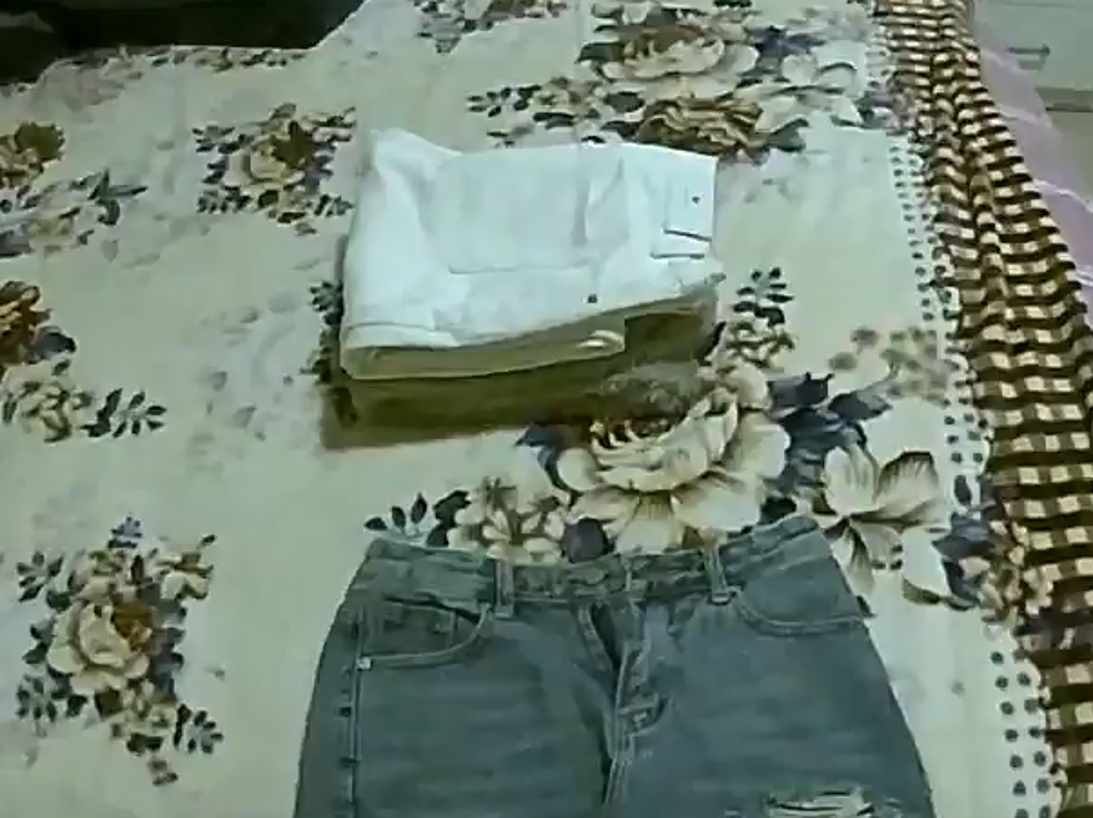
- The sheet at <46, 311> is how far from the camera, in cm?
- 99.8cm
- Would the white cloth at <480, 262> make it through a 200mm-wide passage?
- no
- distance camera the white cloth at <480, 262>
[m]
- 0.865m
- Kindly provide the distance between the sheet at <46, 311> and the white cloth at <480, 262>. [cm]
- 50.8cm
